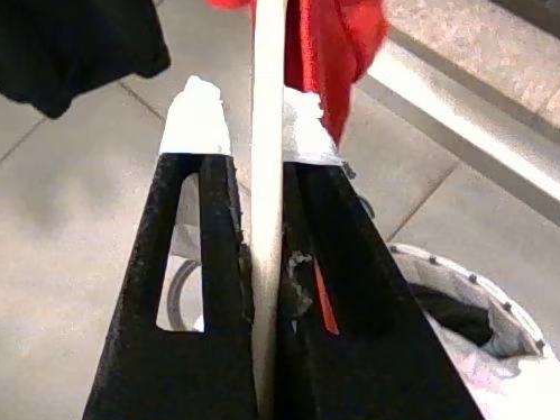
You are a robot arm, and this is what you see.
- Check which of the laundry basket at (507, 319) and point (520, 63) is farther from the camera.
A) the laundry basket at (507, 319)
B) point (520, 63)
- B) point (520, 63)
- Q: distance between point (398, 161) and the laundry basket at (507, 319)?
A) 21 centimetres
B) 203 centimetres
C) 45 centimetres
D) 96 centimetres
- C) 45 centimetres
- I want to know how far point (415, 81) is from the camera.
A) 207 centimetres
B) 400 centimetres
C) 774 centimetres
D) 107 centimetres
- D) 107 centimetres
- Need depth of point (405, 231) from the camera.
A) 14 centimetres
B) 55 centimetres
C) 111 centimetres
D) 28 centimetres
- C) 111 centimetres
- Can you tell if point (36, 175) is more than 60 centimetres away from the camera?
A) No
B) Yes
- B) Yes
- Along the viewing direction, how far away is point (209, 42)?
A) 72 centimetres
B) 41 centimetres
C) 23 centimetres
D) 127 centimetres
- D) 127 centimetres
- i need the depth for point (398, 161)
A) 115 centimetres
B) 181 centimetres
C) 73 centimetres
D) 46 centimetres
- A) 115 centimetres
